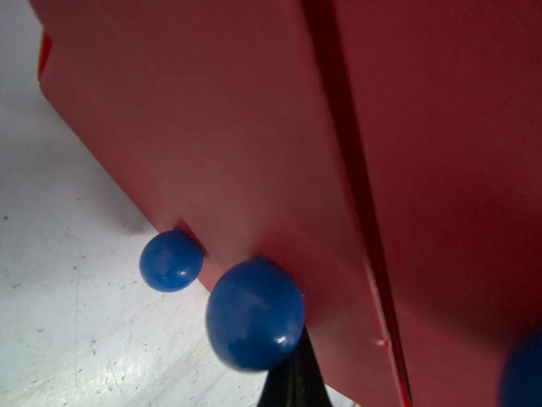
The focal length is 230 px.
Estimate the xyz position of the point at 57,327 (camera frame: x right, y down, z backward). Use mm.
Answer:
(-110, 60, -124)

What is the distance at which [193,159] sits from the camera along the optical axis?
0.202ft

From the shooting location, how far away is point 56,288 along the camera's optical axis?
0.123 metres

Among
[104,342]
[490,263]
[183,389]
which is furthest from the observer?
[183,389]

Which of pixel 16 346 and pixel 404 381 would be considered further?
pixel 16 346

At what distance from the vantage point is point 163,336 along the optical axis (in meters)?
0.165

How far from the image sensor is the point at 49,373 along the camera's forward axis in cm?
12.2

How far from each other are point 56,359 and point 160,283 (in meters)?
0.067

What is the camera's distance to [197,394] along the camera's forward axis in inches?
7.35

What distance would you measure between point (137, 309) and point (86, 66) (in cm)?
13.6

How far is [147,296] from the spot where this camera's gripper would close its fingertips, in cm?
10.7

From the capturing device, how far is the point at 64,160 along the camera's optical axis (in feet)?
0.406

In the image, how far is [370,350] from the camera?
0.074m

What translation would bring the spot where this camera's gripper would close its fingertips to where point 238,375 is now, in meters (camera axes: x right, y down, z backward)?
(-0.036, 0.103, -0.125)

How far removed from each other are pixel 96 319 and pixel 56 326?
1.7cm

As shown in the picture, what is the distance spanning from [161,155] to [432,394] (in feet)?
0.367

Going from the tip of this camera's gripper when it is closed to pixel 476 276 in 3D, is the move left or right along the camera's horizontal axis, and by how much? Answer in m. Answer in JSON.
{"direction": "right", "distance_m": 0.029}

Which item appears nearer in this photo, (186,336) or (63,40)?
(63,40)

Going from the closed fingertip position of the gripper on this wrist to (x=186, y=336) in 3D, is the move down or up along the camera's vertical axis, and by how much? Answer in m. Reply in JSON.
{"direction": "down", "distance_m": 0.044}

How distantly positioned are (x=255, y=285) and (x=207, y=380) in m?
0.179

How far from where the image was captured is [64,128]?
12.3 cm

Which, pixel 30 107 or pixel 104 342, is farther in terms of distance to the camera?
pixel 104 342

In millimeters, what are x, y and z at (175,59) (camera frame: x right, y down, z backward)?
(-18, -26, -45)

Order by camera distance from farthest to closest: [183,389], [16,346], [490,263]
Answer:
1. [183,389]
2. [16,346]
3. [490,263]

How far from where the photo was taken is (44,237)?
0.119m

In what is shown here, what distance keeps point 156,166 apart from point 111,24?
0.036 metres

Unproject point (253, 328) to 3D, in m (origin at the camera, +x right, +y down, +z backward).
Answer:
(-0.005, 0.032, -0.062)
